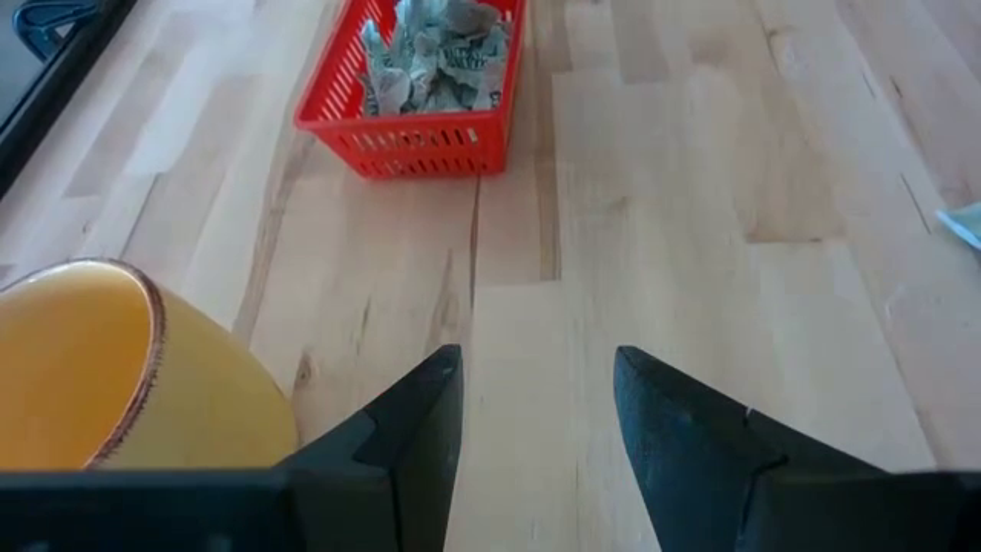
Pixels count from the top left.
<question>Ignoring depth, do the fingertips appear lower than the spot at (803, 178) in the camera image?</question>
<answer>yes</answer>
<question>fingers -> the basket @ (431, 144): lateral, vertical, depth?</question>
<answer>0.044 m to the left, 0.034 m up and 0.169 m forward</answer>
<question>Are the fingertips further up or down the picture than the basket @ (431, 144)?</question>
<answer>down</answer>
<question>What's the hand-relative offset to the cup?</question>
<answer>0.105 m to the left, 0.017 m down and 0.016 m forward</answer>
